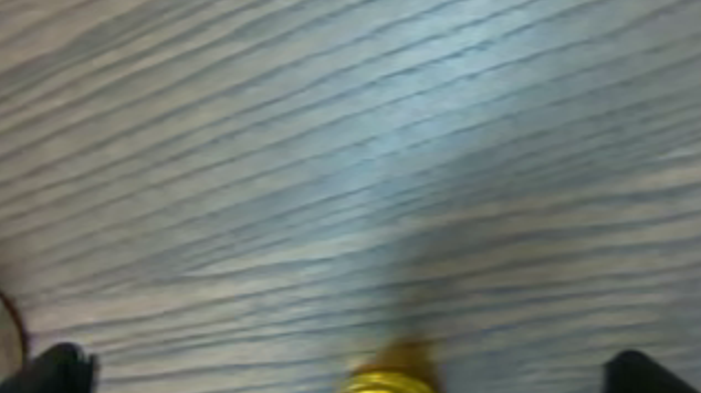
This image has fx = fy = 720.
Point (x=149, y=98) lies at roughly 28cm from the camera.
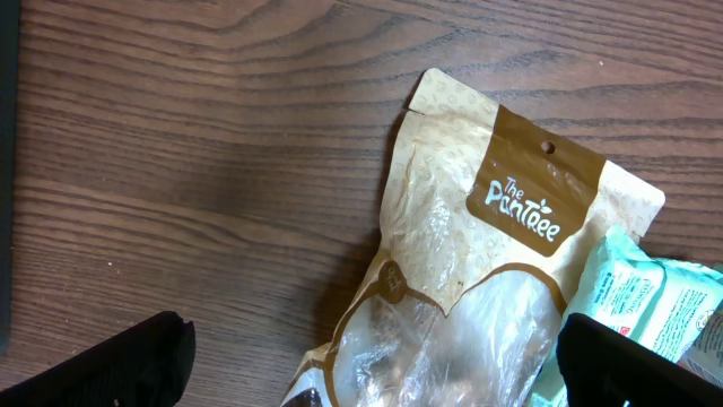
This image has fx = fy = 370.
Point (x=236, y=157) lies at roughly 20cm from the camera.
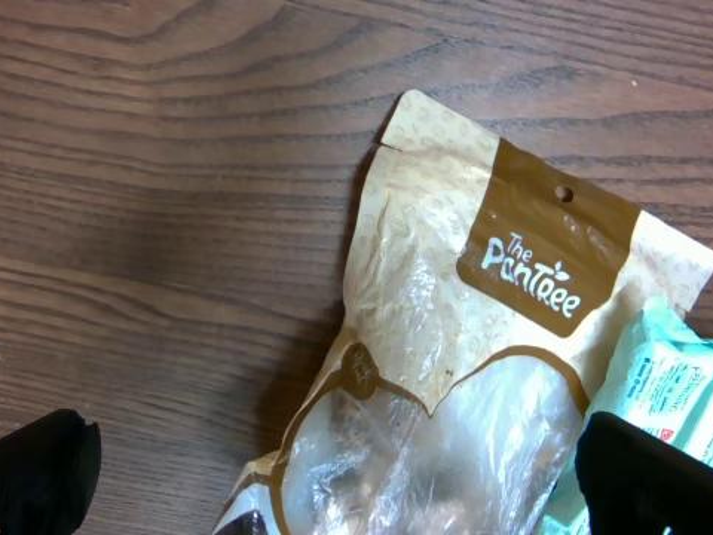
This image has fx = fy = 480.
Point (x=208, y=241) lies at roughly 20cm from the camera.
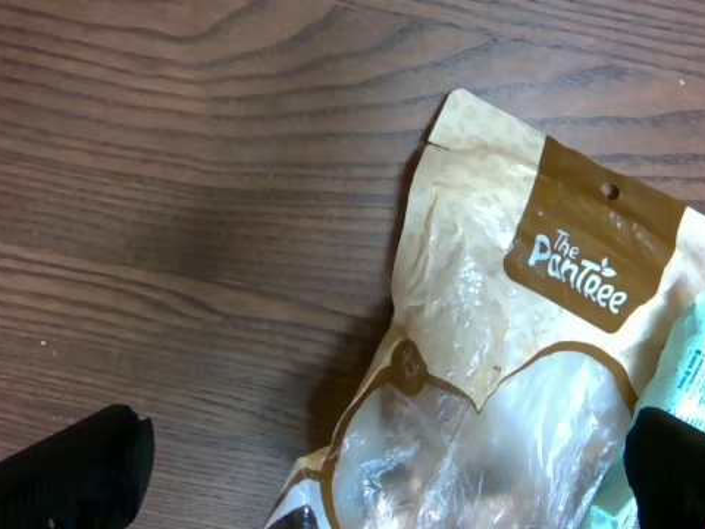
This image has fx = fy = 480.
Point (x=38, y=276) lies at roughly 22cm from the camera.
